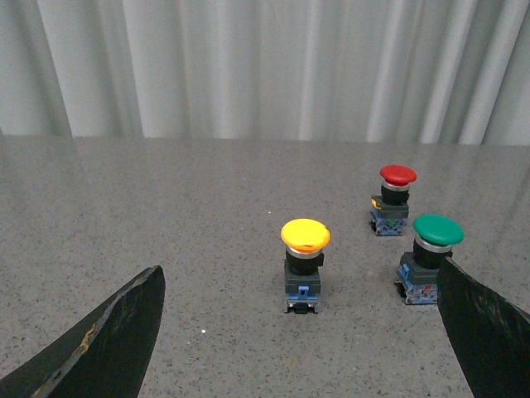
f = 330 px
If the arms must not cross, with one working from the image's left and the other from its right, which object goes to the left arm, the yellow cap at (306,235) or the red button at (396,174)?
the yellow cap

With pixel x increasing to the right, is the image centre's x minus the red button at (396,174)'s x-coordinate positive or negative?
negative

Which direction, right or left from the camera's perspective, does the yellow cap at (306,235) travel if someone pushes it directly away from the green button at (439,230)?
left

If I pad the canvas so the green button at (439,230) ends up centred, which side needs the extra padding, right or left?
right

